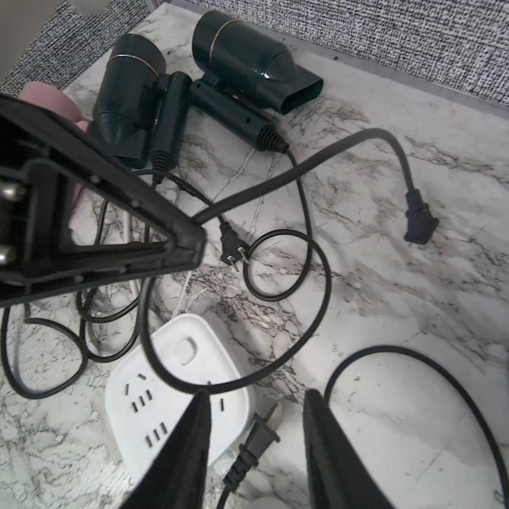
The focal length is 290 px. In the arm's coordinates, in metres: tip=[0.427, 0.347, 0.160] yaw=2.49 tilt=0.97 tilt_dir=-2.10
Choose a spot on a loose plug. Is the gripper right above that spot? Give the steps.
Loose plug: pixel (259, 436)
Going straight down, the gripper lands at: (291, 410)
Error right in the picture: about -0.021 m
Error up in the picture: about -0.015 m
Picture right, in the arm's axes = (cos(yaw), sin(yaw)) = (cos(2.49), sin(2.49)) = (-0.795, 0.606)
Picture up, in the arm's axes = (-sin(yaw), cos(yaw)) = (-0.606, -0.795)
Move = error right * picture right + error up * picture up = -0.021 * (-0.795, 0.606) + (-0.015) * (-0.606, -0.795) = (0.026, -0.001) m
Goal = tip + move = (0.427, 0.347) + (0.026, -0.001) = (0.453, 0.346) m
Length of the move = sqrt(0.026^2 + (-0.001)^2) = 0.026 m
Lined up (within 0.02 m)? 0.026 >= 0.02, so no
